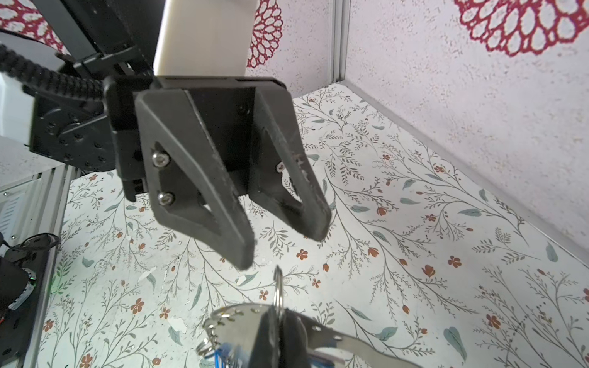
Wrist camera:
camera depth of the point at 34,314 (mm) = 360
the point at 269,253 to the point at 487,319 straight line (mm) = 287
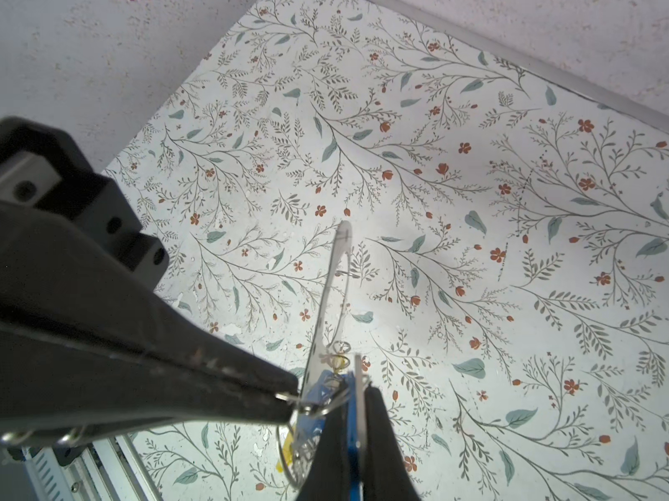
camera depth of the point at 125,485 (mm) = 384
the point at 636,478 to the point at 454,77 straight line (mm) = 473
